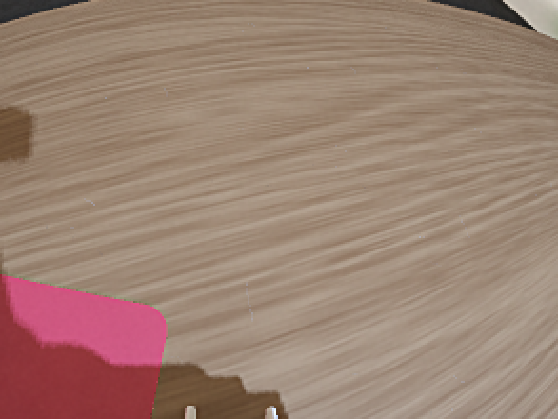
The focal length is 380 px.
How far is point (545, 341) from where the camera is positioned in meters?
0.21

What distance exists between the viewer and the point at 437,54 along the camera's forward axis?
1.266 ft

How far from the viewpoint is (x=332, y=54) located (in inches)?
12.71

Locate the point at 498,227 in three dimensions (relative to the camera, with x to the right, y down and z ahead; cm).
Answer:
(16.8, 0.8, 25.6)

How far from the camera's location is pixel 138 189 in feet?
0.66

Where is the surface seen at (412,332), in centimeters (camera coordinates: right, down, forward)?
(7.6, 6.5, 19.2)

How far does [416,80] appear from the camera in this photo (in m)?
0.34

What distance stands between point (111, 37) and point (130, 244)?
206 mm

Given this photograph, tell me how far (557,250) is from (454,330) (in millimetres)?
158

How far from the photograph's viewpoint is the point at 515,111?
37.0 cm

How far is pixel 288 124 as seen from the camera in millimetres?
255

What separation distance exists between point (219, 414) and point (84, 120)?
198mm

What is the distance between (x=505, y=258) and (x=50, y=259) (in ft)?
0.97

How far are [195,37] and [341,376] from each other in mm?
281

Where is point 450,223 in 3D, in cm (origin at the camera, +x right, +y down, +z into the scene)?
(11.9, 0.7, 24.3)

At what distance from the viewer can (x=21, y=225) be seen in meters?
0.17

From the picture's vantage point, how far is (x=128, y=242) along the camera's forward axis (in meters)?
0.18
